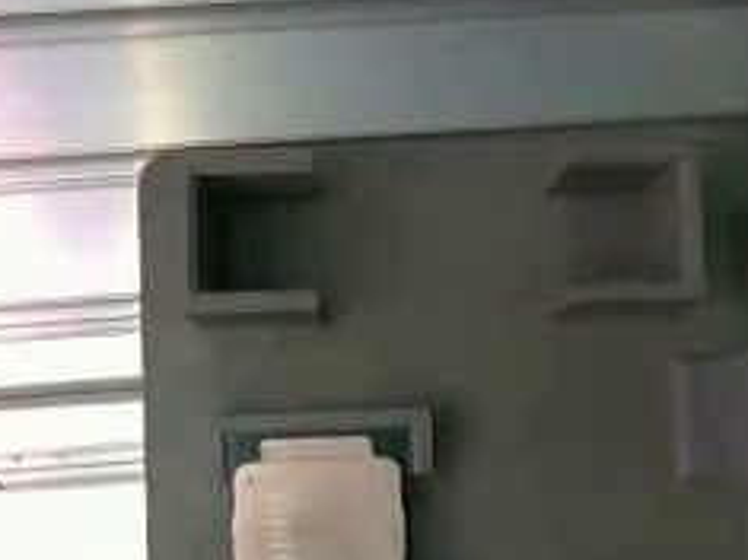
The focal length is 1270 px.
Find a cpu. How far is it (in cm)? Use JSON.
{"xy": [316, 539], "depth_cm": 31.8}
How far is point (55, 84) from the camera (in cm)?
34.0
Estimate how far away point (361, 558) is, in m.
0.319
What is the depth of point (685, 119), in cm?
35.0
